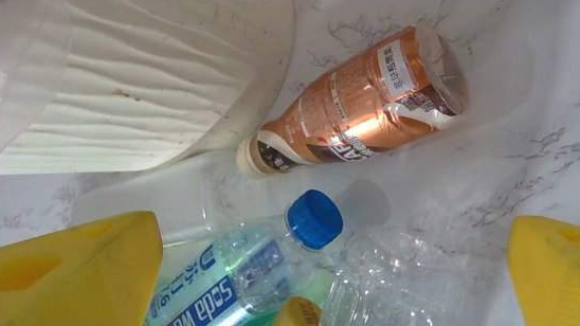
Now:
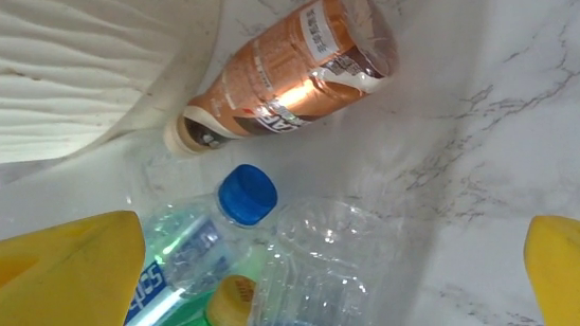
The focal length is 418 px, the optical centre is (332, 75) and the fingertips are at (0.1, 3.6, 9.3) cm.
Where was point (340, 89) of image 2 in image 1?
[412, 124]
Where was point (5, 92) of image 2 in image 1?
[112, 110]
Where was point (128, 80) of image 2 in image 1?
[210, 104]
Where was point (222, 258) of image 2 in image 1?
[284, 279]
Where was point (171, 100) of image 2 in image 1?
[245, 123]
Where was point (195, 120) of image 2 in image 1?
[268, 144]
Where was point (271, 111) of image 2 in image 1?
[344, 141]
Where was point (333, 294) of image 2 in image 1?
[402, 324]
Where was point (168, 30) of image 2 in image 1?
[248, 59]
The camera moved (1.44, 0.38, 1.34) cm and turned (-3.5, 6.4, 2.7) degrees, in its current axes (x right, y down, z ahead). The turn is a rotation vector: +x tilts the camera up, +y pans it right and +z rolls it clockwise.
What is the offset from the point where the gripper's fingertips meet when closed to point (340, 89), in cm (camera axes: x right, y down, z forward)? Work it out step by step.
Match in image 1: (412, 124)
Lens distortion: small
Without the rotation = (412, 124) rotated by (3.5, -6.4, -2.7) degrees = (366, 95)
Disparity in x = 366 - 340 = 26 px
Pixels from centre = 366 - 332 = 34 px
Depth = (focal length × move right - pixels from centre × move ahead) / disparity = (418 × 1.44 - 34 × 1.34) / 26 = (601.92 - 45.56) / 26 = 556.36 / 26 = 21.4 cm
Right of the camera = (x - centre x) × depth / focal length = (340 - 332) × 21.4 / 418 = 0.4 cm
Down from the camera = (y - centre y) × depth / focal length = (89 - 75) × 21.4 / 418 = 0.7 cm
Offset = (right, down, depth) - fingertips = (0.4, 0.7, 21.4) - (0.1, 3.6, 9.3) = (0.3, -2.9, 12.1) cm
Between the fingers? no
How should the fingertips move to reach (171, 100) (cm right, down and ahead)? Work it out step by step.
Match in image 1: (245, 123)
Lens distortion: small
Without the rotation = (245, 123) rotated by (3.5, -6.4, -2.7) degrees = (197, 104)
Disparity in x = 197 - 171 = 26 px
Pixels from centre = 197 - 332 = -135 px
Depth = (focal length × move right - pixels from centre × move ahead) / disparity = (418 × 1.44 - (-135) × 1.34) / 26 = (601.92 - (-180.9)) / 26 = 782.82 / 26 = 30.1 cm
Right of the camera = (x - centre x) × depth / focal length = (171 - 332) × 30.1 / 418 = -11.6 cm
Down from the camera = (y - centre y) × depth / focal length = (100 - 75) × 30.1 / 418 = 1.8 cm
Offset = (right, down, depth) - fingertips = (-11.6, 1.8, 30.1) - (0.1, 3.6, 9.3) = (-11.7, -1.8, 20.8) cm
Between the fingers? no
